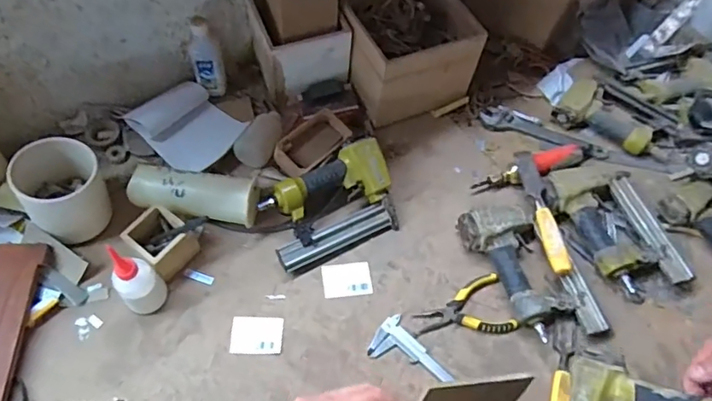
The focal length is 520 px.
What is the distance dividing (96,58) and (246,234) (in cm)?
45.1

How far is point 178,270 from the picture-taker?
0.850 meters

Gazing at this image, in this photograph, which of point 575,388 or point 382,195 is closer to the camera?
point 575,388

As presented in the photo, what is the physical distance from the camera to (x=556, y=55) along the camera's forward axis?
122.7 cm

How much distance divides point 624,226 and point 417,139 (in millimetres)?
415

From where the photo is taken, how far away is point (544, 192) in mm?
946

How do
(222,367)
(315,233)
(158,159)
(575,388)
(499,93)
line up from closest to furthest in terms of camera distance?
(575,388) → (222,367) → (315,233) → (158,159) → (499,93)

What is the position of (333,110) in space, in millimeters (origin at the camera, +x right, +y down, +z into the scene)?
(-46, -179, 1033)

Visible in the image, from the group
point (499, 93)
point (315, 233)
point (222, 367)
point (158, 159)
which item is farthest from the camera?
point (499, 93)

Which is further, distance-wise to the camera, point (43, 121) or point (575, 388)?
point (43, 121)

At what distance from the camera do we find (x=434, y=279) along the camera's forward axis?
88.0 centimetres

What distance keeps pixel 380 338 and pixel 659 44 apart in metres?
0.972

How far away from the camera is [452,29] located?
3.584 feet

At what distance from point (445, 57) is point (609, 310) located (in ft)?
1.793

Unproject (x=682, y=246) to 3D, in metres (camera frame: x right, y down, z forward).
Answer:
(0.597, 0.086, 0.984)

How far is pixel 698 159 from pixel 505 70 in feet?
1.393

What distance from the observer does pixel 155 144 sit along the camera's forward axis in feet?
3.237

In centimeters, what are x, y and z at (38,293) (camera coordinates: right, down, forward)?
(-50.6, 14.8, 79.8)

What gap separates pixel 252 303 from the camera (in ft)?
2.709

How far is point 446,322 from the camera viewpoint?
0.831m

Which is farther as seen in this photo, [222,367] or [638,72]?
[638,72]

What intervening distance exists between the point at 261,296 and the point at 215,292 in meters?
0.076

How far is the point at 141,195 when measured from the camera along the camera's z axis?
0.845m
